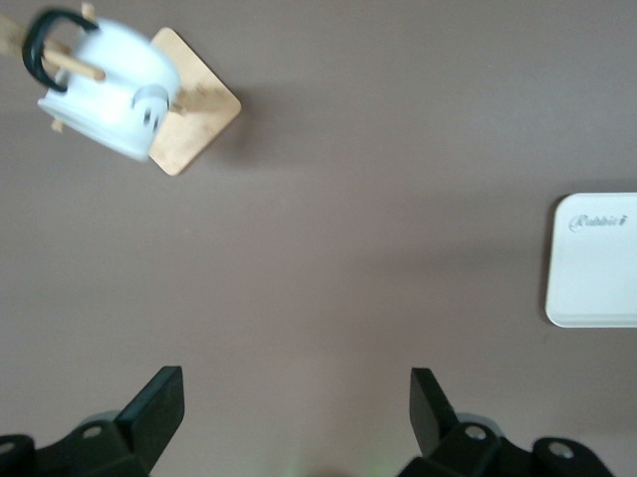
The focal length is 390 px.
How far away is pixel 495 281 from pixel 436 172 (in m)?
0.206

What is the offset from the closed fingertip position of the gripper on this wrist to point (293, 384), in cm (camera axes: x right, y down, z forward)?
(-4.0, 18.8, 51.5)

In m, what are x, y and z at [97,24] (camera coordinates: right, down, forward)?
(-0.190, -0.185, 0.323)

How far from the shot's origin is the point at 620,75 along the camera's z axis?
1.869ft

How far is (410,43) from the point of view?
1.872 feet

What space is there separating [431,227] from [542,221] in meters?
0.178

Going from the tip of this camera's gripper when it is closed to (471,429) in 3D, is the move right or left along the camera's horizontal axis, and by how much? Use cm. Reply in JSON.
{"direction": "right", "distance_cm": 5.2}

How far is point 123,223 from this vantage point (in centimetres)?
63.5

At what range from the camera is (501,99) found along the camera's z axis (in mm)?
581

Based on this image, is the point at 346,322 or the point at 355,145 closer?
the point at 355,145

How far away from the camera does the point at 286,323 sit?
659 mm

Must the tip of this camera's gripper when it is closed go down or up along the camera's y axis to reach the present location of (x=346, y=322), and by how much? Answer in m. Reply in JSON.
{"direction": "down", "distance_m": 0.073}

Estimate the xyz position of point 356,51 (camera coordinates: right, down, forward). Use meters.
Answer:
(0.053, -0.287, 0.575)

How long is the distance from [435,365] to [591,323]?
26.7 cm

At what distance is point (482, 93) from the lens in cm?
58.0

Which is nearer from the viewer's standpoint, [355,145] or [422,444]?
[422,444]

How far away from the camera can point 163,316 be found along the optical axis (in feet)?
2.177

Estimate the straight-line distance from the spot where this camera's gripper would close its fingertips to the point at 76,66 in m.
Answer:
0.280

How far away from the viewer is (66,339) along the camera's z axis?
0.677m

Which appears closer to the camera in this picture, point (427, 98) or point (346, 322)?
point (427, 98)

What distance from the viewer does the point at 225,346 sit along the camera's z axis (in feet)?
2.199

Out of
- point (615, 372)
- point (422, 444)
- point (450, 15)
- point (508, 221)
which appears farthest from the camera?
point (615, 372)

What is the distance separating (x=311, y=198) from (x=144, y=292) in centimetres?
32.8

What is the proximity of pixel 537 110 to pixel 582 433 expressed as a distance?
22.29 inches

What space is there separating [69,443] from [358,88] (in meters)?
0.576

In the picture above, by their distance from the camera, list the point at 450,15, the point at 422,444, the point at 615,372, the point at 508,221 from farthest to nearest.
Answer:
1. the point at 615,372
2. the point at 508,221
3. the point at 450,15
4. the point at 422,444

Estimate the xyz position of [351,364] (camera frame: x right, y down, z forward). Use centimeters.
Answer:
(5.2, 21.1, 66.9)
